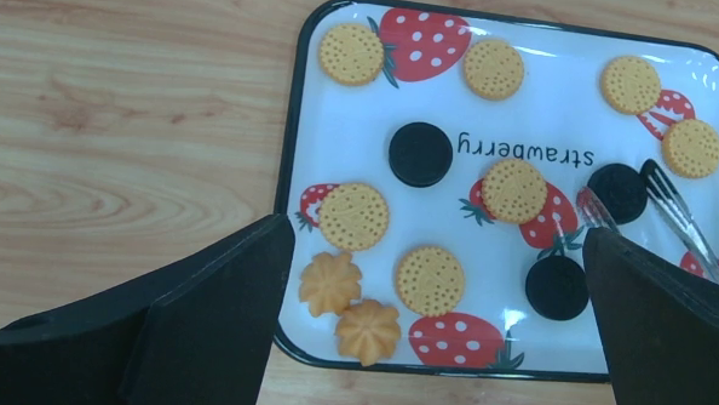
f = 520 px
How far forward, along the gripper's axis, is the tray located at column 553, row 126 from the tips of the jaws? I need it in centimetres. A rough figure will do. 21cm
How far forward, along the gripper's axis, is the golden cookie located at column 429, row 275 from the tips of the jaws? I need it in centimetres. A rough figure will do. 10cm
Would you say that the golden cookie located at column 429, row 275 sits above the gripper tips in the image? nope
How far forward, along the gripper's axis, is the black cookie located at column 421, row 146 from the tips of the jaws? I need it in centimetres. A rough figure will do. 18cm
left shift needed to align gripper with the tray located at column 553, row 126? nope
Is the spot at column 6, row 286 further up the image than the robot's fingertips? nope
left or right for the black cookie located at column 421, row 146 left
